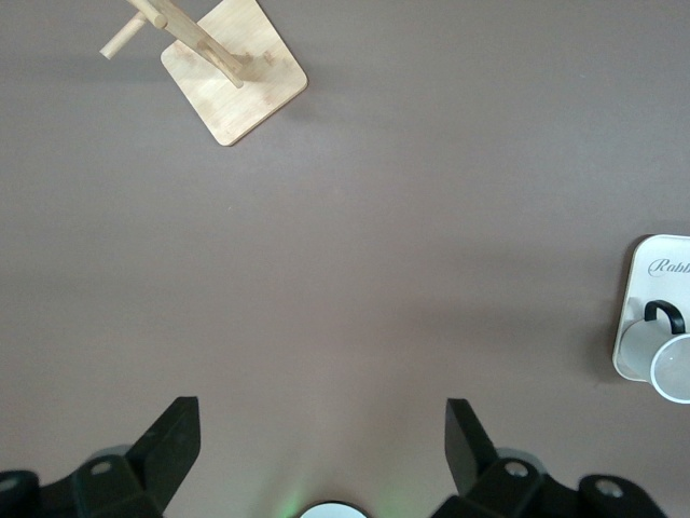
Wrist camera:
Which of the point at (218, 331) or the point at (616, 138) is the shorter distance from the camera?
the point at (616, 138)

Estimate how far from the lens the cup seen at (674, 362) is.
The camera is 623 millimeters from the cup seen at (674, 362).

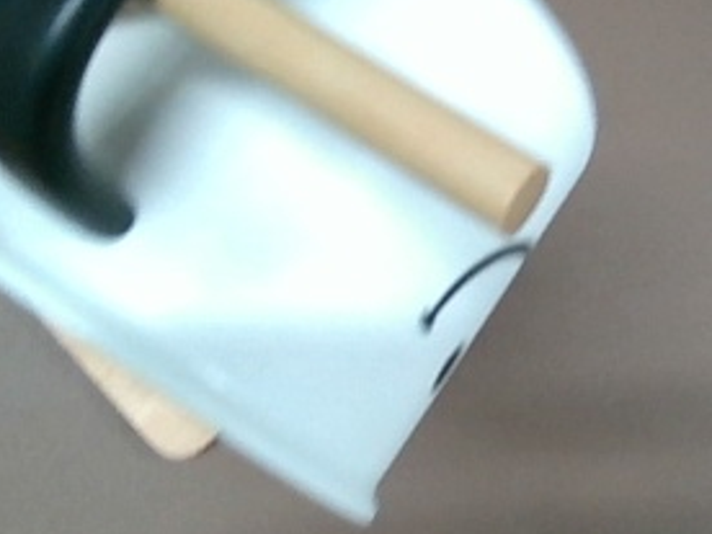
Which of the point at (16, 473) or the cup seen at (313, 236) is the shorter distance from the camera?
the cup seen at (313, 236)

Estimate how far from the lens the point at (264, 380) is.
The camera is 156 millimeters from the point at (264, 380).

